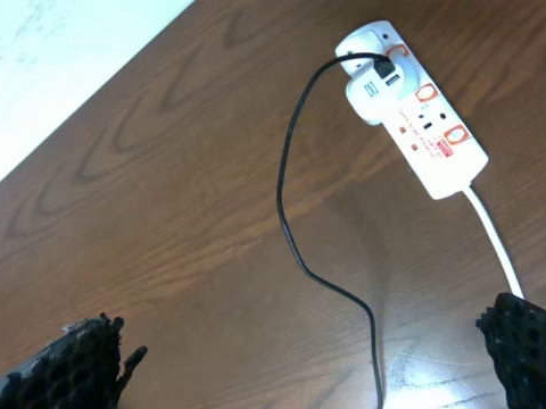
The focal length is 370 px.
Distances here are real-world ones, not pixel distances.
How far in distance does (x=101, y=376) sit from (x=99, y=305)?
56.3 cm

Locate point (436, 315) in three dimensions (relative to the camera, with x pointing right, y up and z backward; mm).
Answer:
(173, -118, -383)

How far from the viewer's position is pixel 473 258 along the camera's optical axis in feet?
1.216

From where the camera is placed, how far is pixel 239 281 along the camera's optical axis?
0.486 metres

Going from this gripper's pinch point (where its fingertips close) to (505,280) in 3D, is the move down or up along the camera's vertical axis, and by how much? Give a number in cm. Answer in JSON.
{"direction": "down", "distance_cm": 4.2}

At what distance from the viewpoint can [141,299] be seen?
55.3 centimetres

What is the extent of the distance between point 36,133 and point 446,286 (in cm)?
67.0

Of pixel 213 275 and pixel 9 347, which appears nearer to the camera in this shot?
pixel 213 275

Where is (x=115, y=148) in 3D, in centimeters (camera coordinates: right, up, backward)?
(-24.6, 8.8, -58.9)

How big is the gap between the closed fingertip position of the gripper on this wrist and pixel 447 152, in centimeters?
33.0

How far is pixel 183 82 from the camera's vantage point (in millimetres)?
539

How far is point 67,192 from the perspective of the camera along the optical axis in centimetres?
63.1

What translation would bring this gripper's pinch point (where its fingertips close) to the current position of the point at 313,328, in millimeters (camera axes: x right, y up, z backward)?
(44, -115, -345)

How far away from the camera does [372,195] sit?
0.417m

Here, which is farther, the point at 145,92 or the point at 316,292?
the point at 145,92

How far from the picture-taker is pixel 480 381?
36.2cm

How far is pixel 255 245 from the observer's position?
0.478 meters

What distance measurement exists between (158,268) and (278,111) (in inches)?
11.08

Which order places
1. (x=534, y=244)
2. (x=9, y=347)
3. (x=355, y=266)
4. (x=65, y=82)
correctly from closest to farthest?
(x=534, y=244) → (x=355, y=266) → (x=65, y=82) → (x=9, y=347)

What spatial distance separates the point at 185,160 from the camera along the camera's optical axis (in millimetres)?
530

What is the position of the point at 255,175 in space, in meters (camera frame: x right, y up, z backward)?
(-0.022, 0.038, -0.483)

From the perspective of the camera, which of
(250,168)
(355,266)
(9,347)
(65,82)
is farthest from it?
(9,347)

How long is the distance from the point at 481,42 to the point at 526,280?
25.0 centimetres

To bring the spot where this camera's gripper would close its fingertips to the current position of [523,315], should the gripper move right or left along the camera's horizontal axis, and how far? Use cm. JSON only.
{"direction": "right", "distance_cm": 5.1}

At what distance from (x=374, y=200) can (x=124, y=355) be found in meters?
0.436

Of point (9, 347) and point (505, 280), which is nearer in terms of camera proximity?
point (505, 280)

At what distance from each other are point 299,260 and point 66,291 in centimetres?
41.8
